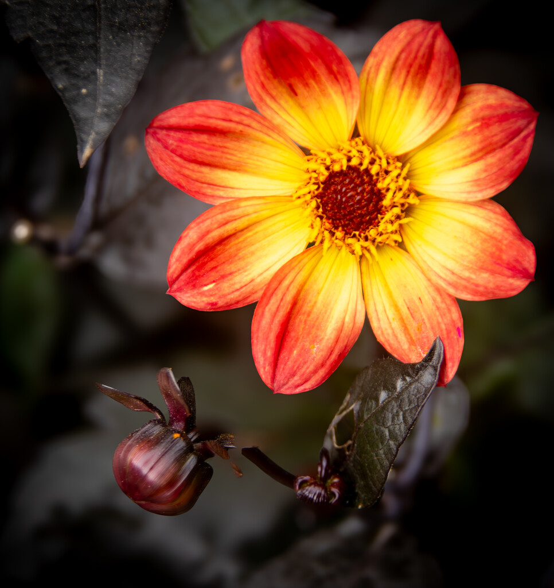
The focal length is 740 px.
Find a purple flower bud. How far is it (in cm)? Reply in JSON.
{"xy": [166, 449], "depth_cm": 14.6}
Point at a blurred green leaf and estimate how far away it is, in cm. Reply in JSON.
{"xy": [379, 421], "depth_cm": 14.8}
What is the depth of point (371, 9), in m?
0.22
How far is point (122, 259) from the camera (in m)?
0.22
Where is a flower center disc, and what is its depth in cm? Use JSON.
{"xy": [355, 197], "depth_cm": 17.1}
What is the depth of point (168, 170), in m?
0.15
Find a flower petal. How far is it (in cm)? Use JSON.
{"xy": [222, 151], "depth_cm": 15.6}
